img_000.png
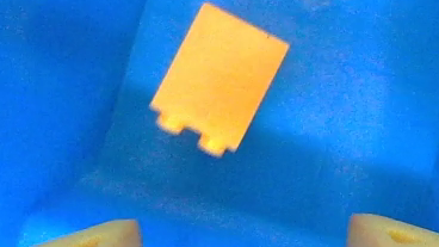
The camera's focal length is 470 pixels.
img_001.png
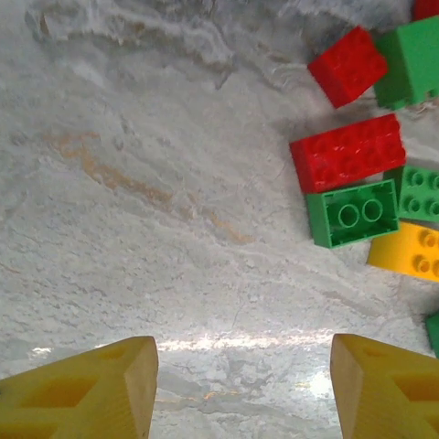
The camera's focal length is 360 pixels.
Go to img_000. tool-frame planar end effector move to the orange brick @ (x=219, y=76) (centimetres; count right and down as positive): -0.8, -0.5
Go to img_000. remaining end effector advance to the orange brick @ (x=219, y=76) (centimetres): 6.3
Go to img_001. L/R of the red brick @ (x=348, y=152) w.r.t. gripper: right
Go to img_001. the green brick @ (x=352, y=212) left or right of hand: right
